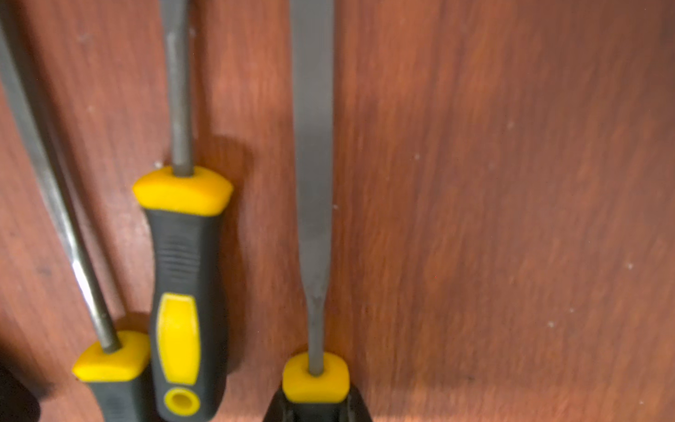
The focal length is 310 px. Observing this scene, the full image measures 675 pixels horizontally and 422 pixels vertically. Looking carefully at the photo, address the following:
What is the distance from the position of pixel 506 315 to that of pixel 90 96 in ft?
0.35

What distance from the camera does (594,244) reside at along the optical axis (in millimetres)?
77

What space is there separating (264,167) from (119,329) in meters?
0.06

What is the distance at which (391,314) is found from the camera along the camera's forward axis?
0.08 m

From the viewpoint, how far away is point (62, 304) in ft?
0.24

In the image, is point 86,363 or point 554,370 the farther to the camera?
point 554,370

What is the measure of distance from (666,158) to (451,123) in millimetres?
48

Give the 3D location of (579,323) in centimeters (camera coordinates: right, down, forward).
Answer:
(6.5, 2.9, 8.6)

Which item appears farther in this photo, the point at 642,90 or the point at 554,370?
the point at 554,370

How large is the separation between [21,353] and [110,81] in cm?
7.6

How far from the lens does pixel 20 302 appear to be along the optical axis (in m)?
0.07

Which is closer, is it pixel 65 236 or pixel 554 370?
pixel 65 236

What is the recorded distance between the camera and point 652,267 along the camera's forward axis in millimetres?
81

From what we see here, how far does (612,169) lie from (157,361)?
0.11 metres

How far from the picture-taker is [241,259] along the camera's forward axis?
0.07 m

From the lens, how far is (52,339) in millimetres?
77

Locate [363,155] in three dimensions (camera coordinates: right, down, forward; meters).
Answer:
(0.005, -0.010, 0.065)

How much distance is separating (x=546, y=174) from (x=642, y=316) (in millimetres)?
53

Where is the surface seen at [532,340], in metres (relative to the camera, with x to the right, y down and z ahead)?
(0.054, 0.034, 0.087)

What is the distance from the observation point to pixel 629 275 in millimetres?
81

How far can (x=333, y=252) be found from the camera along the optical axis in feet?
0.24
